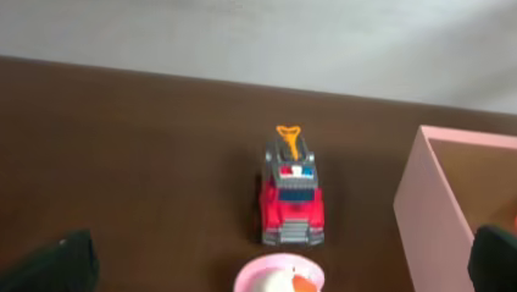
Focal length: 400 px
1. real length of the toy truck @ (292, 193)?
10.9 cm
2. Quick one: depth of the toy truck @ (292, 193)?
33.7 cm
